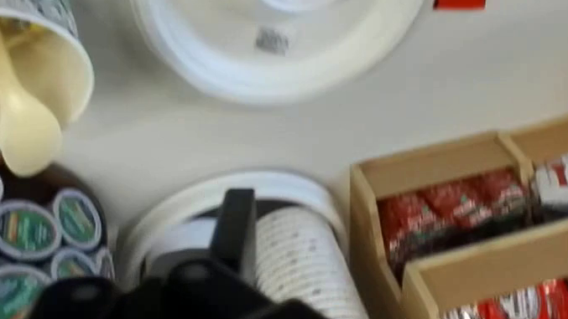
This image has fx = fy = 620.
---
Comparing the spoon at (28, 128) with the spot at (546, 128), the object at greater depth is the spot at (546, 128).
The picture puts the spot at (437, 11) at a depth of 50.0 cm.
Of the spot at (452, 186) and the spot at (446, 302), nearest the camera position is the spot at (446, 302).
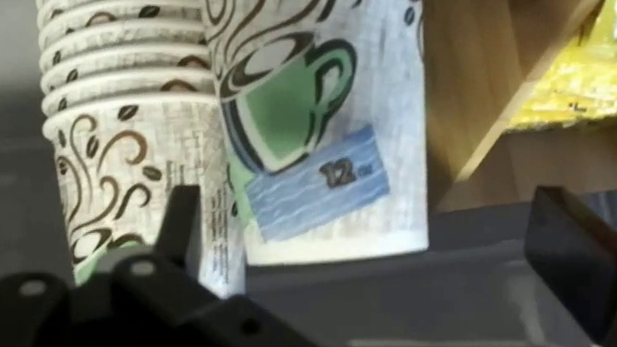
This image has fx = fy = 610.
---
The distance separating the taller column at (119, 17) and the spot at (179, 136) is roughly 4.9 cm.
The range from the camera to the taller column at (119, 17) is 21.5 cm.
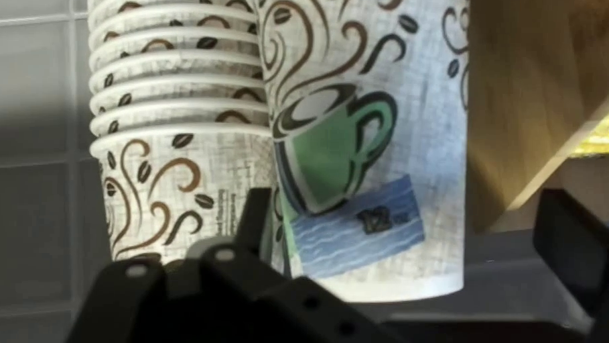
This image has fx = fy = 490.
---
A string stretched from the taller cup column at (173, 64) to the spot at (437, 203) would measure 10.5 cm.
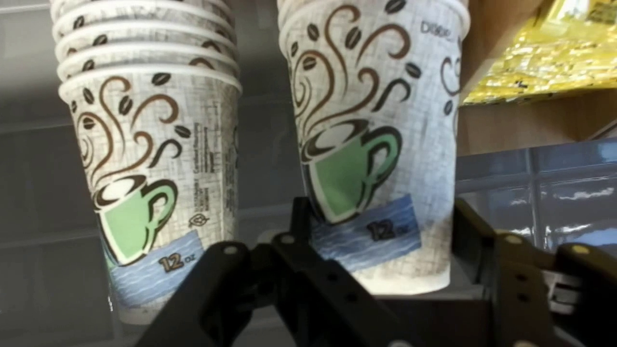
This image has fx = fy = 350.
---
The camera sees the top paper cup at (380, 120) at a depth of 13.7 cm.
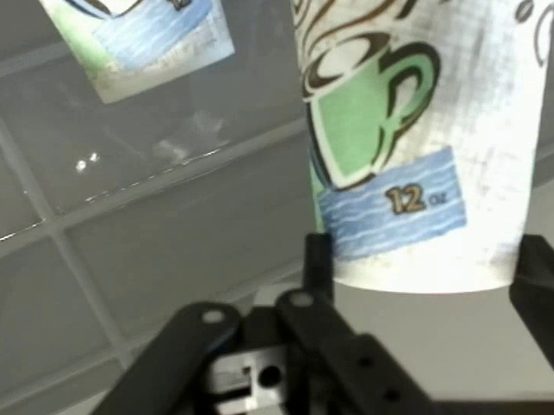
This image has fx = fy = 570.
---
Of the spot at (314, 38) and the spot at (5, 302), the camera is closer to the spot at (314, 38).
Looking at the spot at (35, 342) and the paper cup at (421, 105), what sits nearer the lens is the paper cup at (421, 105).
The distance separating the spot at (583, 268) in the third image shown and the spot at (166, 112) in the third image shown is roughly 13.9 cm.
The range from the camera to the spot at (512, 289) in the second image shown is 40.2 cm.
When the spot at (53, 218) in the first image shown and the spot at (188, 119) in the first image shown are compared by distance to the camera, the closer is the spot at (53, 218) in the first image shown.
